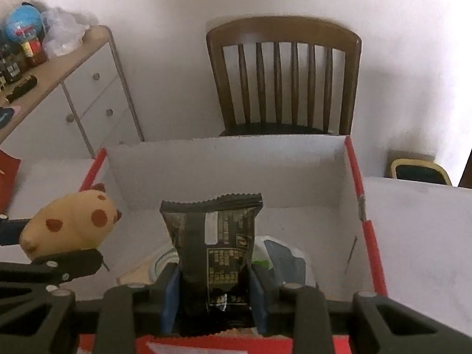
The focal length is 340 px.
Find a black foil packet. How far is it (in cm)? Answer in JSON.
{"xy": [213, 234], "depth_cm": 13.0}
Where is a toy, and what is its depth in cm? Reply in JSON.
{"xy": [80, 220], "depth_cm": 21.0}
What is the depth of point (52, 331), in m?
0.066
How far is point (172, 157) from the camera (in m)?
0.380
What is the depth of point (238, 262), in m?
0.130
